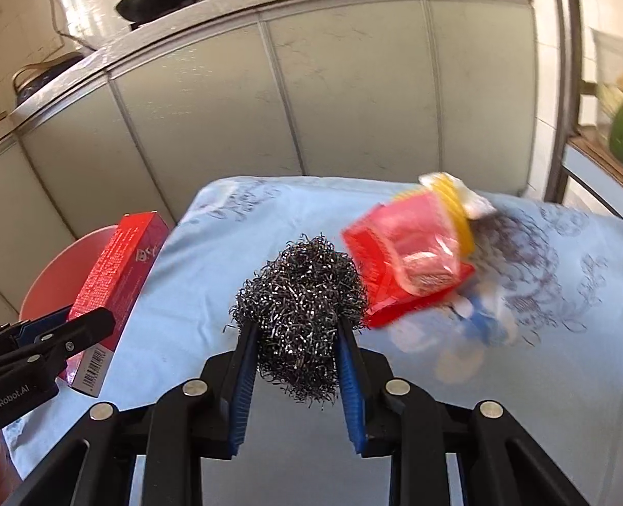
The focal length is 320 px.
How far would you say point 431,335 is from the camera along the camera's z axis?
211 mm

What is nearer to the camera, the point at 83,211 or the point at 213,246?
the point at 213,246

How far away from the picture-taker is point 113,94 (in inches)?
23.65

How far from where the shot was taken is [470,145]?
81.4cm

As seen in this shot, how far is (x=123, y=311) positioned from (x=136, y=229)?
0.061 metres

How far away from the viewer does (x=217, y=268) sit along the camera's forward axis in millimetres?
311

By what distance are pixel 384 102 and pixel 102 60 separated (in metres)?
0.709

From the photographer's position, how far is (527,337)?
18.6 centimetres

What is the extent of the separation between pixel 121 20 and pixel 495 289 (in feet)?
4.900

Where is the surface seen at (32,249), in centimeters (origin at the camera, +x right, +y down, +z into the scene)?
(-78.4, -0.7, 63.5)

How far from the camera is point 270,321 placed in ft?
0.397

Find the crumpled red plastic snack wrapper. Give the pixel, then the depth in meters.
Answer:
(407, 252), 0.224 meters

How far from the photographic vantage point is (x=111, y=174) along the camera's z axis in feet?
2.421

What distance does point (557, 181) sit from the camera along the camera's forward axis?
14.13 inches

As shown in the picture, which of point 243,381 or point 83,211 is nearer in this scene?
point 243,381

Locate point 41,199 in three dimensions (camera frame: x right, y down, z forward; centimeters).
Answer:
(-81.8, -16.1, 69.6)

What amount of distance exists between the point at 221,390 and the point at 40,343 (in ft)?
0.375

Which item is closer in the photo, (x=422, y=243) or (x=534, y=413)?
(x=534, y=413)
